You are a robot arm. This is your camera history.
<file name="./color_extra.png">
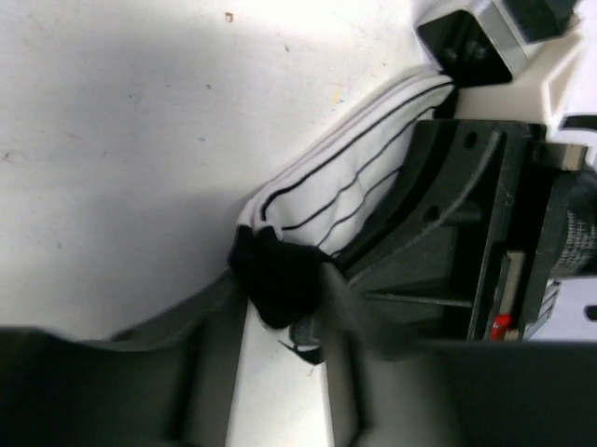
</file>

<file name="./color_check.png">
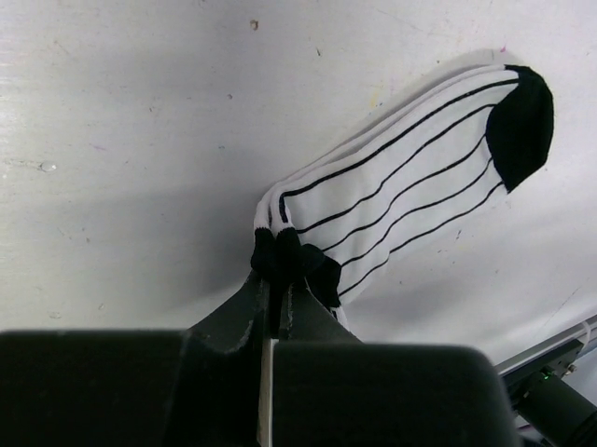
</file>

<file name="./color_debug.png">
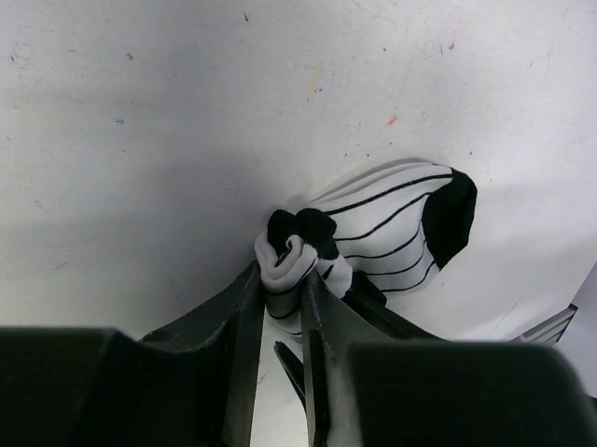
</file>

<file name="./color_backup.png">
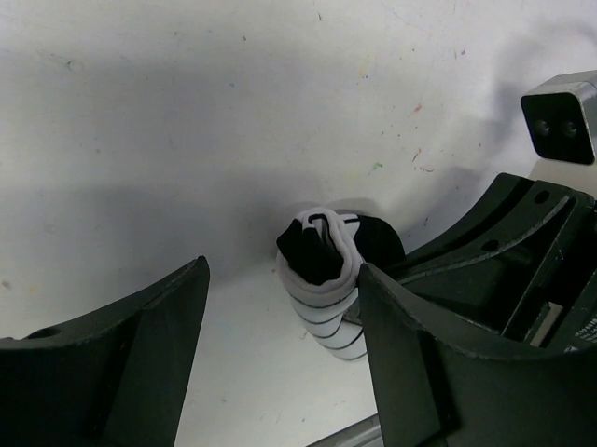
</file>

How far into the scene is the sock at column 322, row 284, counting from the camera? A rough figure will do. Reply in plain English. Maybe 160mm.
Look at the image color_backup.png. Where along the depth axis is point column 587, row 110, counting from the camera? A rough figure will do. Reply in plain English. Estimated at 176mm.
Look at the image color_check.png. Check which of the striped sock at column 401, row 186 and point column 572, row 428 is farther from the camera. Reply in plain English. It's point column 572, row 428.
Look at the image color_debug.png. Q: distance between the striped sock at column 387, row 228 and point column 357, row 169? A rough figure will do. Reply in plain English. Approximately 32mm.
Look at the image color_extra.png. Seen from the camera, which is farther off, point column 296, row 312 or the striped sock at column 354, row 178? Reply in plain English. The striped sock at column 354, row 178 is more distant.
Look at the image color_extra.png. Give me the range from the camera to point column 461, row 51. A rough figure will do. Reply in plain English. About 169mm.
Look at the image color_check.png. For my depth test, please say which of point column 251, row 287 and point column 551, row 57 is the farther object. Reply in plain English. I think point column 551, row 57.
